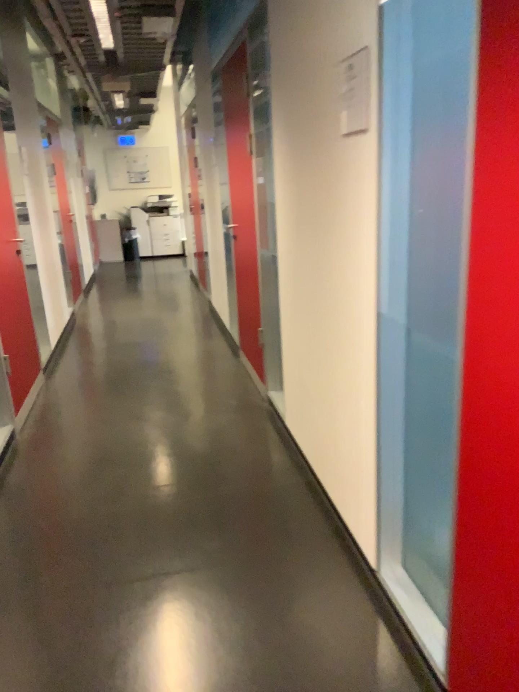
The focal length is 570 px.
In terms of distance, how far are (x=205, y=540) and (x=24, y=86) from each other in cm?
376

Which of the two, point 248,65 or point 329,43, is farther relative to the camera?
point 248,65

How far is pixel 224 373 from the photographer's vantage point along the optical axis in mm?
4219

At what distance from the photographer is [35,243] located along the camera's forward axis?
14.8ft

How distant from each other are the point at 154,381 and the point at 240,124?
1.85m

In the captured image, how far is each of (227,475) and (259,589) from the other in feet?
2.67

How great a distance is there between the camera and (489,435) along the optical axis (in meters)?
1.16

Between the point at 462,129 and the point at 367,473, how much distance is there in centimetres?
113

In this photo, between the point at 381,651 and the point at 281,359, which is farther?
the point at 281,359

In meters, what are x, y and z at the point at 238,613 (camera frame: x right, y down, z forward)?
(-0.07, 0.91, 1.88)

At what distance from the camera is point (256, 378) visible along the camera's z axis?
3.88 meters

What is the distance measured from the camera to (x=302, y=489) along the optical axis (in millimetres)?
2607

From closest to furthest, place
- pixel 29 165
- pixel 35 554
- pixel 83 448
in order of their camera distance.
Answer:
pixel 35 554, pixel 83 448, pixel 29 165

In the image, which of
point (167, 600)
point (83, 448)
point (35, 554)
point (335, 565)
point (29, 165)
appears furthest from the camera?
point (29, 165)

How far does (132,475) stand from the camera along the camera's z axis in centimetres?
280

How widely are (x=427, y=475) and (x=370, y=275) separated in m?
0.61

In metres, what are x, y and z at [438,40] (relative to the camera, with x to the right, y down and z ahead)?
(0.43, -0.71, 1.35)

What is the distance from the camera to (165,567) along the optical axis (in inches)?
83.4

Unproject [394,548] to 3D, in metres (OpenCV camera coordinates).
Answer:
(0.46, 0.71, 1.92)

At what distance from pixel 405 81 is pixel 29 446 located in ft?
8.86

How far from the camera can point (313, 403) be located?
2.45m

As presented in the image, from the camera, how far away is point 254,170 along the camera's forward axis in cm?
330

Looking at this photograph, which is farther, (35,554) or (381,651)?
(35,554)
